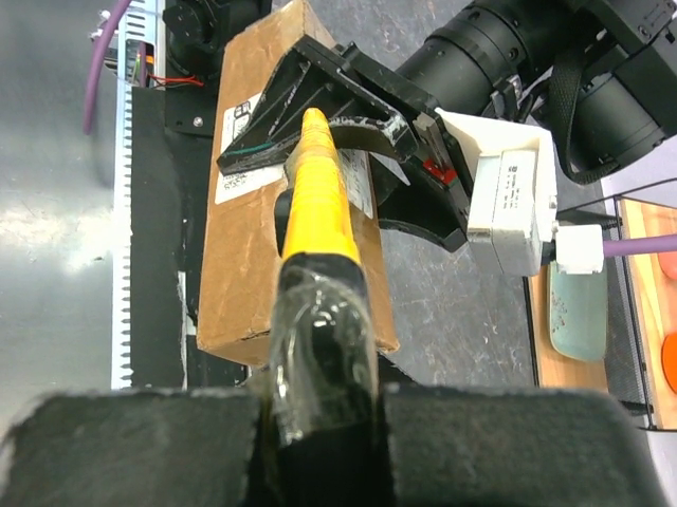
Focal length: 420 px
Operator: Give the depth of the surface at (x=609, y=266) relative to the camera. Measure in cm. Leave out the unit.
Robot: 70.6
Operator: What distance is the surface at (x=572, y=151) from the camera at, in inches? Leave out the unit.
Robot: 8.8
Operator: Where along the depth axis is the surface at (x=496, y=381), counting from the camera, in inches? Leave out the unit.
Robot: 23.7
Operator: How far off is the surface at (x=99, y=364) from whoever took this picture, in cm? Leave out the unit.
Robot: 39.5
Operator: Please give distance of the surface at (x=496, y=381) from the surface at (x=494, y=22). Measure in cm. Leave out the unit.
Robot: 52.3
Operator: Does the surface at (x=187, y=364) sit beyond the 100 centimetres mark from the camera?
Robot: No.
